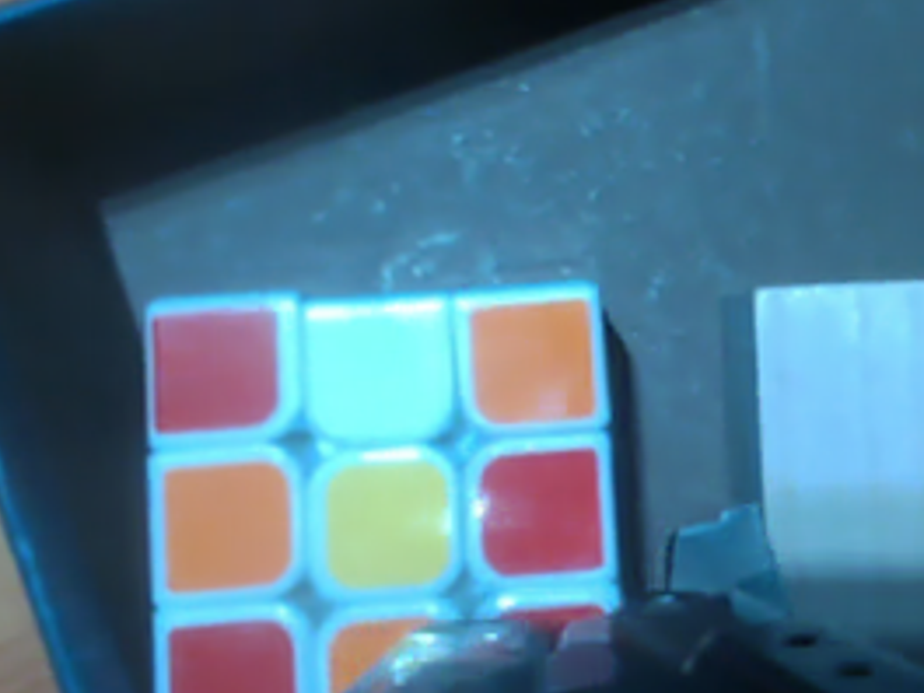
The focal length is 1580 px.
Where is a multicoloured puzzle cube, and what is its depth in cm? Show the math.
Location: (376, 428)
Edges: (153, 532), (614, 515)
Size in pixels = sqrt((614 - 153)**2 + (532 - 515)**2) = 461 px
Physical size ~ 5.6 cm
Depth = focal length * physical size / size in pixels = 1580 * 5.6 / 461 = 19.2 cm
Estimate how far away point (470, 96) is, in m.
0.258
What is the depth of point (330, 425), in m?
0.194
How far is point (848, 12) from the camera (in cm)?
26.4
